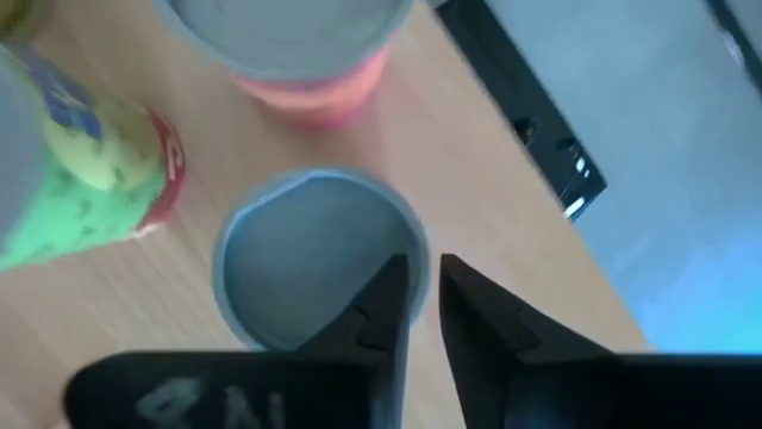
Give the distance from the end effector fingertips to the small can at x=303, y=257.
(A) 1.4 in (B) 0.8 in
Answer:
A
